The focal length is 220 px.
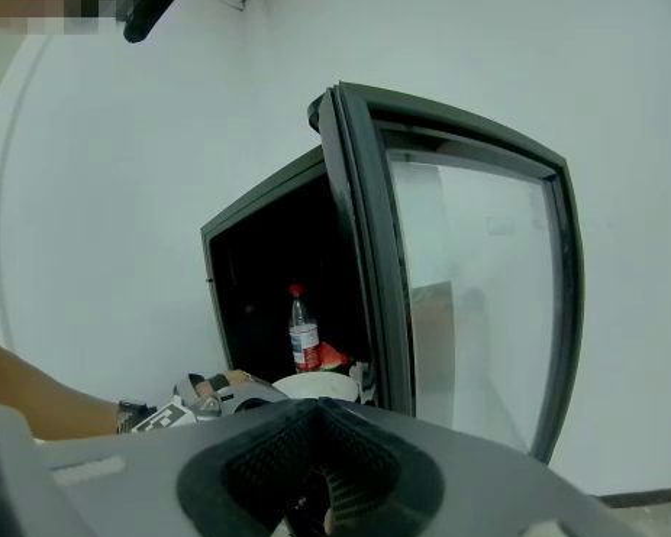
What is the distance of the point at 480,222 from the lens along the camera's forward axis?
22.2cm

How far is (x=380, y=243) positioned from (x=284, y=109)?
922 millimetres

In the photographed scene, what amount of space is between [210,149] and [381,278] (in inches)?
33.80

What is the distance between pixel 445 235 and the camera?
0.664 feet

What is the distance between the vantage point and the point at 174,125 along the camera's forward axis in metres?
0.593

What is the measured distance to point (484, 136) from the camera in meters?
0.182

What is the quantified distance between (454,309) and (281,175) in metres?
0.246

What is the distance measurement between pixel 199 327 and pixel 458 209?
2.333 feet

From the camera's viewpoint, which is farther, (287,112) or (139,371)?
(287,112)

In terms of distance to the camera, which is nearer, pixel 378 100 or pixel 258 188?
pixel 378 100

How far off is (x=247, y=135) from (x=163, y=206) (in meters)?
0.473

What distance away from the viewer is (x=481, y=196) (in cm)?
22.1

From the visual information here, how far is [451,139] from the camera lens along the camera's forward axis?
0.175 meters

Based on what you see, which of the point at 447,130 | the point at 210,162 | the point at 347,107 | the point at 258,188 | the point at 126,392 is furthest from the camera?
the point at 210,162

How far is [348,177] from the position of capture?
14.3cm

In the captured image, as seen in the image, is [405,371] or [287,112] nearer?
[405,371]

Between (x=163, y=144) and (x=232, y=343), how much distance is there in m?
0.693

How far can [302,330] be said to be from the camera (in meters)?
0.465

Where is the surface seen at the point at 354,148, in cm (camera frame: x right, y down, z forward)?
(1.3, -8.0, 13.9)

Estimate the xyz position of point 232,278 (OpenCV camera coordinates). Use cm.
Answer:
(-21.5, 1.8, 43.1)

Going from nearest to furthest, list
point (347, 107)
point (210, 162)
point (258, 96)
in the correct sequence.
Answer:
point (347, 107) < point (210, 162) < point (258, 96)

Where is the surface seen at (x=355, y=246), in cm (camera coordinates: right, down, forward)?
(1.3, -1.4, 14.3)

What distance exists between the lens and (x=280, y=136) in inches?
31.39
